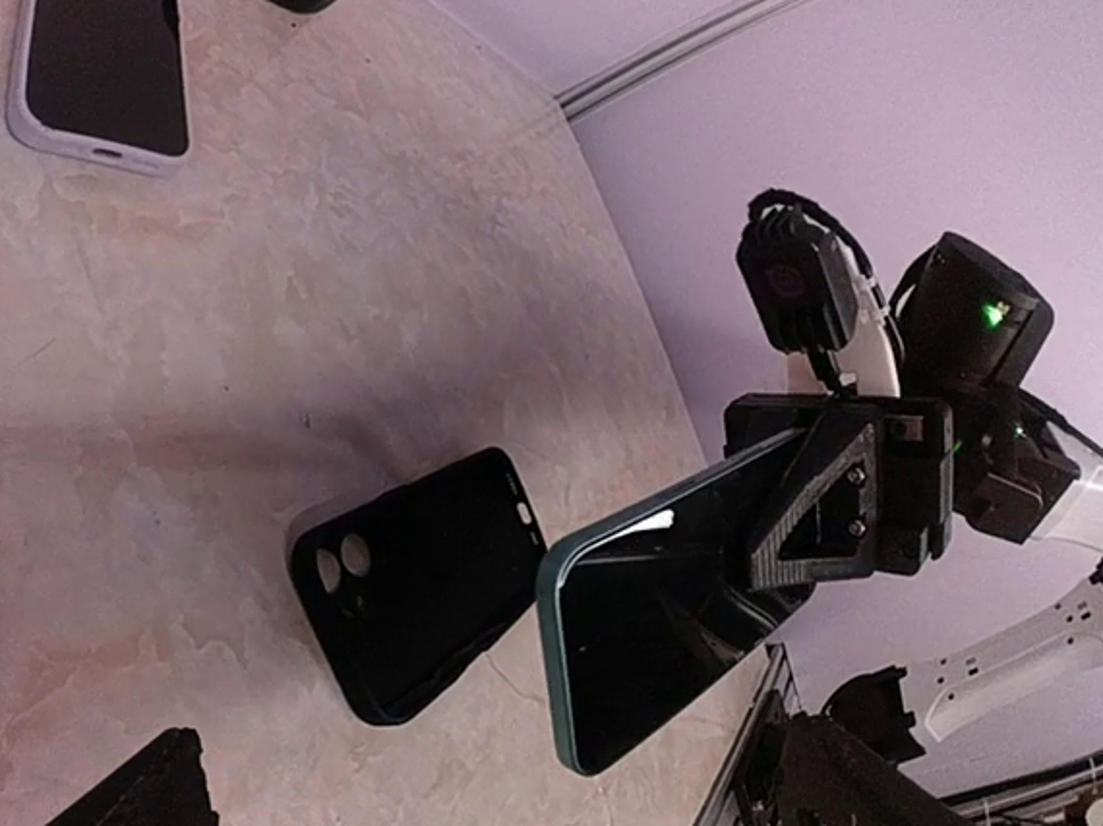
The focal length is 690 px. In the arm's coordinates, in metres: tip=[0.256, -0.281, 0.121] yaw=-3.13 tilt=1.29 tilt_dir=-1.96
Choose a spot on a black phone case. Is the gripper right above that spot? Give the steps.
Black phone case: pixel (455, 544)
Spot straight below the gripper: (147, 781)
Offset right in the picture ≈ 0.118 m
Offset up in the picture ≈ 0.118 m
Picture right, in the arm's axes = (cos(yaw), sin(yaw)) = (cos(-3.13), sin(-3.13)) = (-1.000, -0.012)
Picture up, in the arm's axes = (-sin(yaw), cos(yaw)) = (0.012, -1.000)
Move = offset right × picture right + offset up × picture up = 0.118 × (-1.000, -0.012) + 0.118 × (0.012, -1.000) = (-0.117, -0.119) m
Target = tip + move = (0.256, -0.281) + (-0.117, -0.119) = (0.139, -0.400) m
Length of the move = √((-0.117)² + (-0.119)²) = 0.167 m
Lined up (within 0.02 m)? 0.167 ≥ 0.02, so no
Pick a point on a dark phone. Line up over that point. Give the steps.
Dark phone: pixel (103, 80)
Spot straight below the gripper: (147, 781)
Offset right in the picture ≈ -0.099 m
Offset up in the picture ≈ 0.208 m
Picture right, in the arm's axes = (cos(yaw), sin(yaw)) = (cos(-3.13), sin(-3.13)) = (-1.000, -0.012)
Picture up, in the arm's axes = (-sin(yaw), cos(yaw)) = (0.012, -1.000)
Move = offset right × picture right + offset up × picture up = -0.099 × (-1.000, -0.012) + 0.208 × (0.012, -1.000) = (0.101, -0.207) m
Target = tip + move = (0.256, -0.281) + (0.101, -0.207) = (0.357, -0.488) m
Length of the move = √(0.101² + (-0.207)²) = 0.230 m
Already lined up (within 0.02 m)? 0.230 ≥ 0.02, so no
